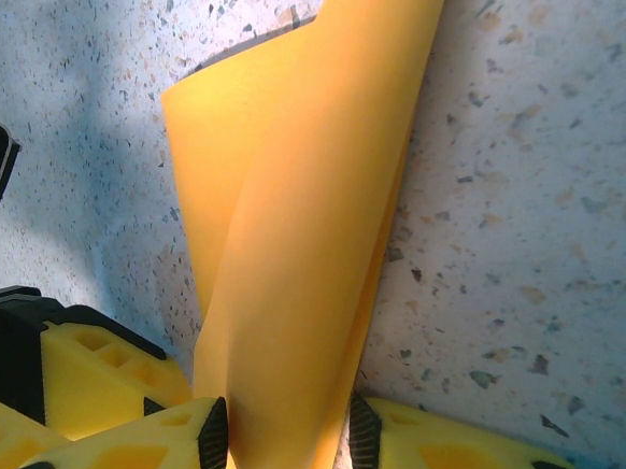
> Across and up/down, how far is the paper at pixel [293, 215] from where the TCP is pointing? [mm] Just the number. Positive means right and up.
(+0, +46)
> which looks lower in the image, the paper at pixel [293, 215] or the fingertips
the fingertips
